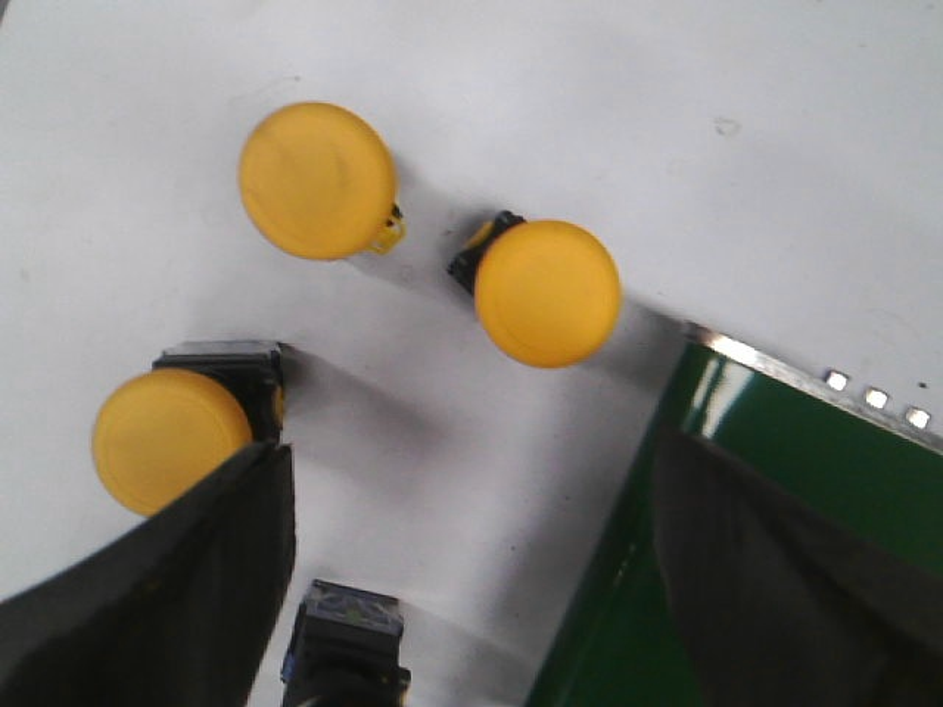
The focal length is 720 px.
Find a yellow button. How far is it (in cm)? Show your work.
Position in the image: (171, 423)
Edge pixels: (102, 478), (221, 386)
Span in pixels = √((221 - 102)² + (478 - 386)²) = 150 px
True span ≈ 3.6 cm
Depth = focal length × true span / span in pixels = 720 × 3.6 / 150 = 17.3 cm
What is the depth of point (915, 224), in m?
0.277
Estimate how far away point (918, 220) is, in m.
0.277
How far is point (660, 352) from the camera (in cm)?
27.0
